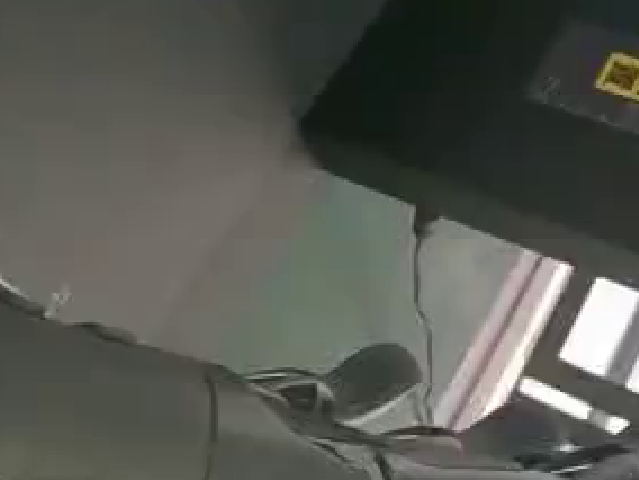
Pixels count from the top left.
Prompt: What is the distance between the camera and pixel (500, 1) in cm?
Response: Depth: 48.4 cm.

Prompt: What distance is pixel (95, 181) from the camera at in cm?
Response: Close to 39.2 cm.

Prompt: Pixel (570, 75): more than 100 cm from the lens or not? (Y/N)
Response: N

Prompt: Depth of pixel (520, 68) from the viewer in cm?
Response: Estimated at 45.8 cm.

